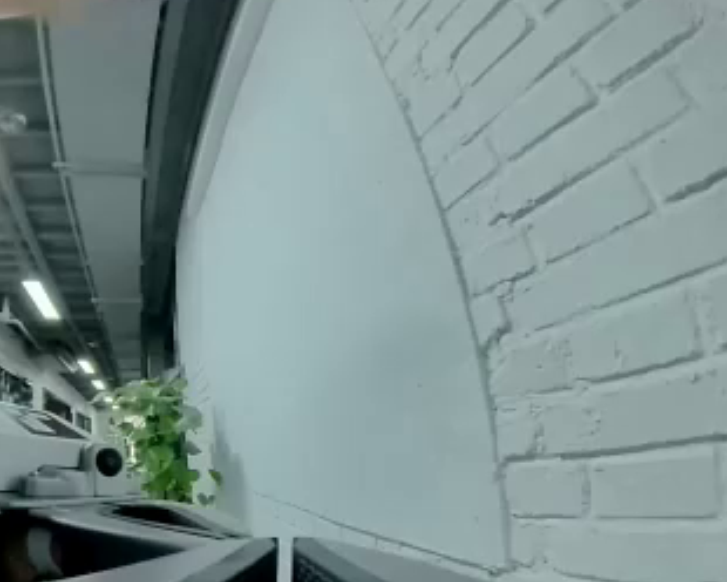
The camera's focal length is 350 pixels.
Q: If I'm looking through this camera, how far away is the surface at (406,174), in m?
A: 0.527 m
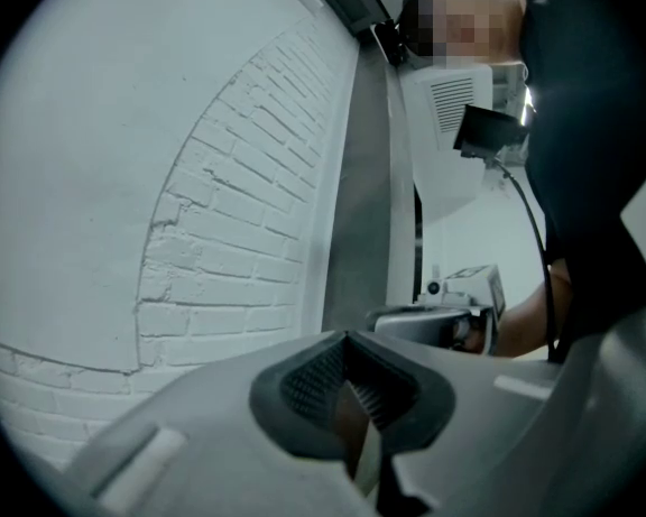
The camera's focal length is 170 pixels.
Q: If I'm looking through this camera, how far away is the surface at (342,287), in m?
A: 0.505 m
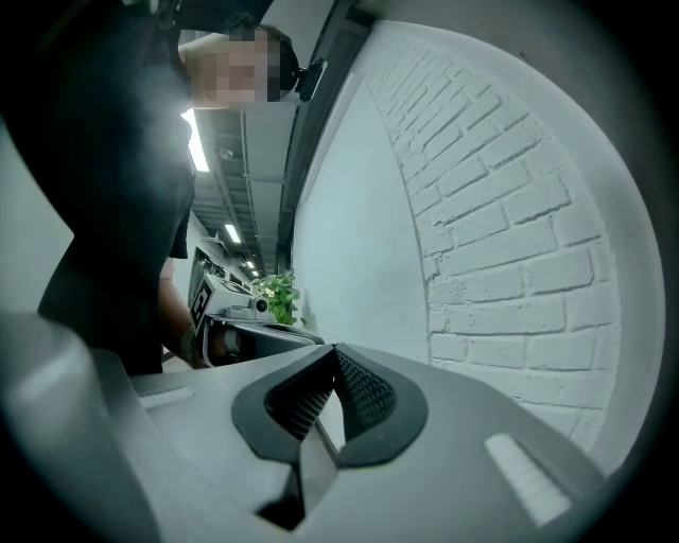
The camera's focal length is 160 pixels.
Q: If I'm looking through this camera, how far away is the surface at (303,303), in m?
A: 1.799 m
